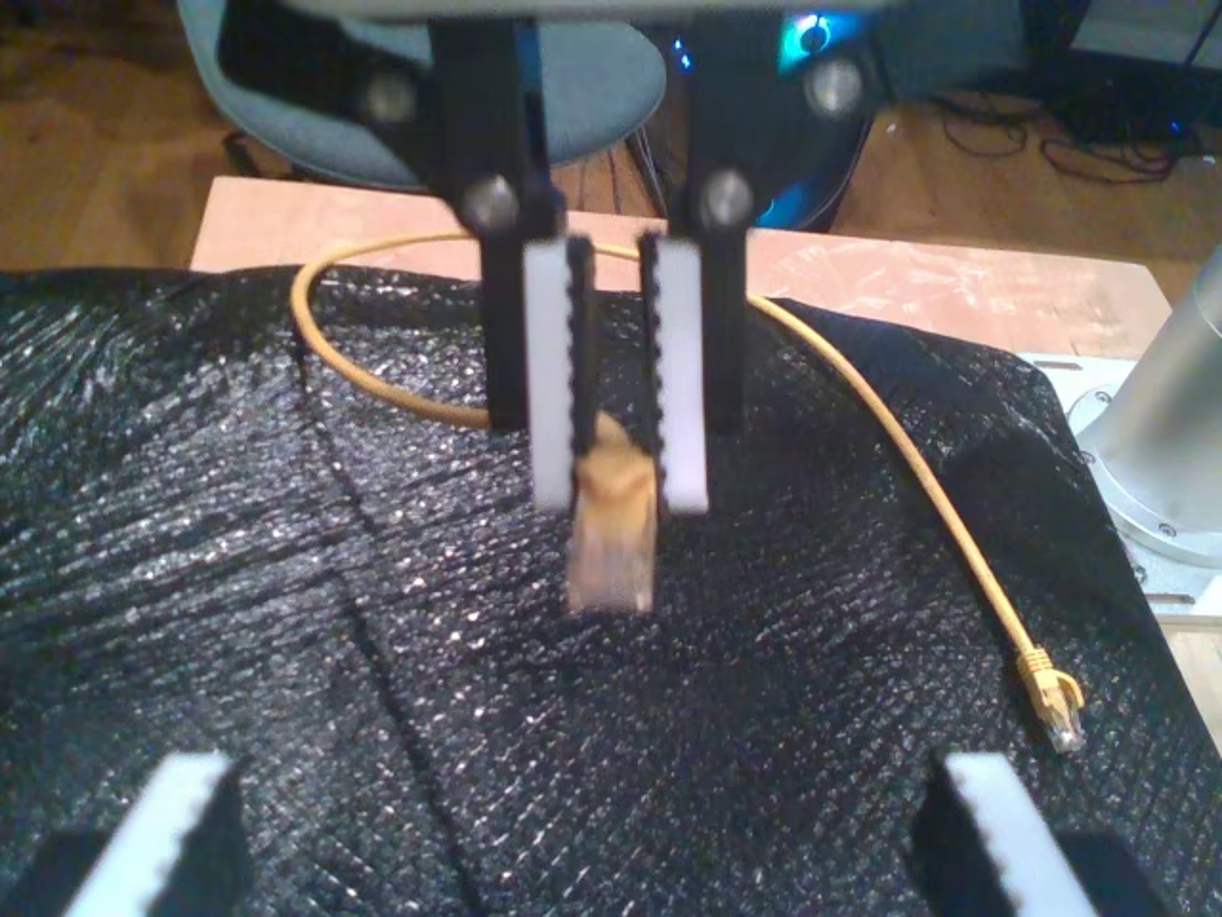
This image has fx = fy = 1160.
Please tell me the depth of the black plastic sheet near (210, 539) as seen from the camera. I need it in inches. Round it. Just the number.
17

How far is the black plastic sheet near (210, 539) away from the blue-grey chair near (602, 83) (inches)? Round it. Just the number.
40

